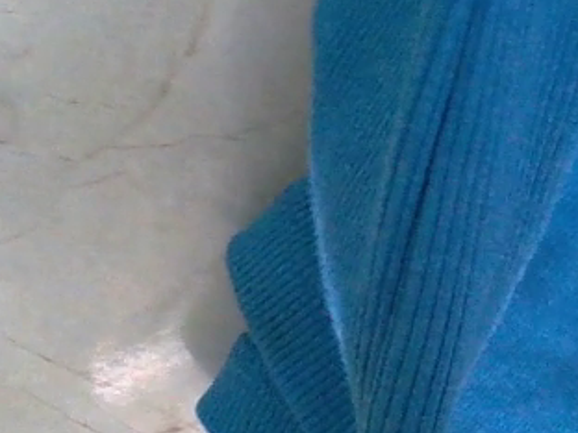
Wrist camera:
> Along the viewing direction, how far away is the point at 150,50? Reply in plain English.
From where the picture was taken, the point at 150,50 is about 13.0 cm away.
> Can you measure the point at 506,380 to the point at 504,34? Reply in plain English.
distance from the point at 506,380 to the point at 504,34 is roughly 9.6 cm
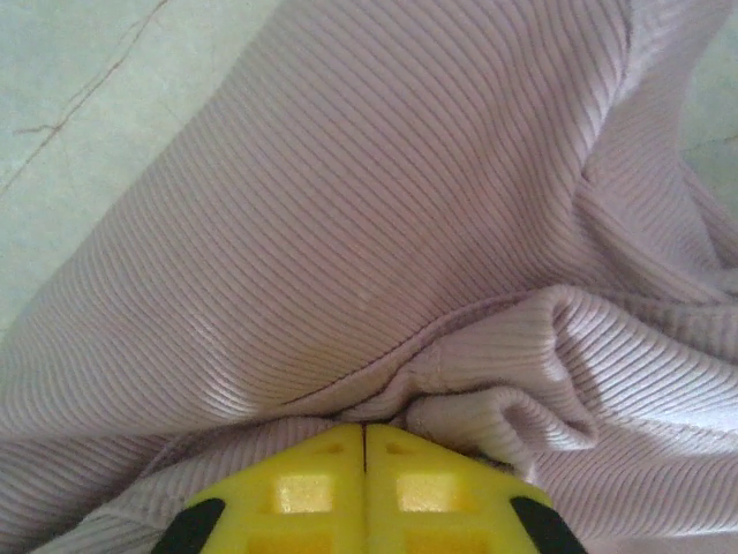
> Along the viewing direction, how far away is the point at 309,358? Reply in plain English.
From where the picture was taken, the point at 309,358 is about 8.5 cm away.
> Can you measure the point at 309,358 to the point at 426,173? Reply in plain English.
distance from the point at 309,358 to the point at 426,173 is roughly 4.0 cm
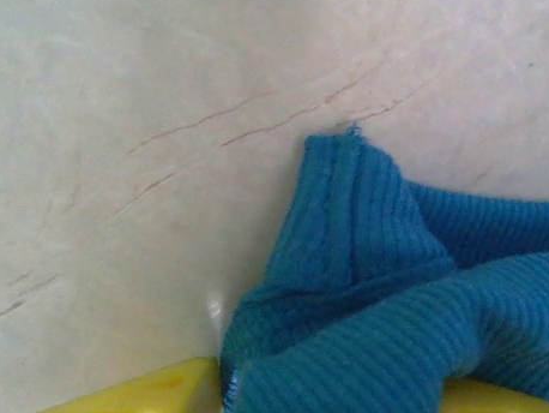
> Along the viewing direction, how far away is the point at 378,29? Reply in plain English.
From where the picture was taken, the point at 378,29 is about 7.2 cm away.
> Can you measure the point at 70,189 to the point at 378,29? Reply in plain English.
distance from the point at 70,189 to the point at 378,29 is roughly 5.5 cm
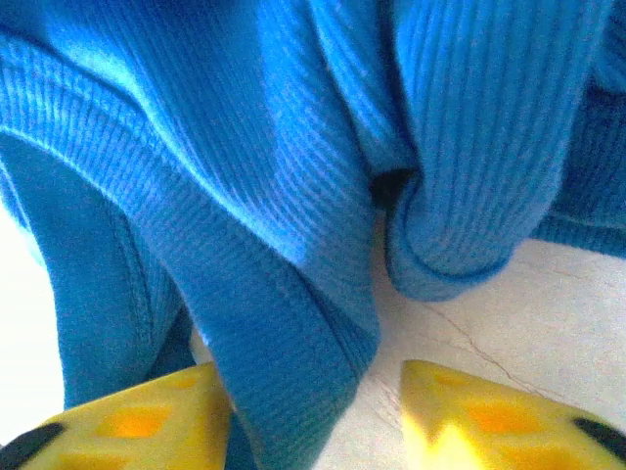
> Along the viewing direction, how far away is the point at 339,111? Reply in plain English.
From where the picture was taken, the point at 339,111 is about 7.0 cm away.
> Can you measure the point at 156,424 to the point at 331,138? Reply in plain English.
distance from the point at 156,424 to the point at 331,138 is roughly 6.0 cm
